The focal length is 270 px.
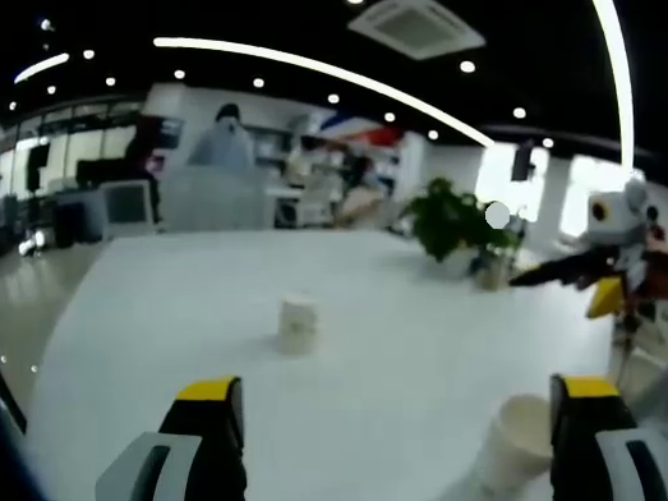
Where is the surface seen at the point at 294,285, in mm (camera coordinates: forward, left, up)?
(628, 93, -80)

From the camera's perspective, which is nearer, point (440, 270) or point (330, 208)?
point (440, 270)

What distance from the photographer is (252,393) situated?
0.29 meters

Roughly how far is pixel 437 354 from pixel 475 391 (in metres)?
0.10

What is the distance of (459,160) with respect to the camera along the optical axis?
549.7 centimetres

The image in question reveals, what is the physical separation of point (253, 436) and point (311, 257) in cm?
64.5

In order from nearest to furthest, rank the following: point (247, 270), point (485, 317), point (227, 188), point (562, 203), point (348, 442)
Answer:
point (348, 442) → point (485, 317) → point (247, 270) → point (227, 188) → point (562, 203)

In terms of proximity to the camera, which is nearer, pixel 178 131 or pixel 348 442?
pixel 348 442

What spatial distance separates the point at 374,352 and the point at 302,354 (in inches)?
4.54

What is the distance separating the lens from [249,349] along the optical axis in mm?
379

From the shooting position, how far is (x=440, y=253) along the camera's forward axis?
77.7cm

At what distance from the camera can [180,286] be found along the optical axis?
0.54m

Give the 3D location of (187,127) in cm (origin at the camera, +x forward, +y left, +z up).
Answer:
(386.9, 264.4, 209.4)

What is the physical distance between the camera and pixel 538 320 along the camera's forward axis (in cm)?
53.6

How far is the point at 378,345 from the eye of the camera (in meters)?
0.42

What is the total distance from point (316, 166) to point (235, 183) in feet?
13.58

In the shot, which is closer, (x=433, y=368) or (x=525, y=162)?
(x=433, y=368)

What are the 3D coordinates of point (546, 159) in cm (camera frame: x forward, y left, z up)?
(392.9, -403.7, 191.0)

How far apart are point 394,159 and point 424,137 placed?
1.14 m

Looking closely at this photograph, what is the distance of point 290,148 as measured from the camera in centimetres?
493.8

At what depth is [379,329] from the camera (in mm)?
475

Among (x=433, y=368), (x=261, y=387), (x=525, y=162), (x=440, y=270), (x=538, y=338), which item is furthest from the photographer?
(x=525, y=162)

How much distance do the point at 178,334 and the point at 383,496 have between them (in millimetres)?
372
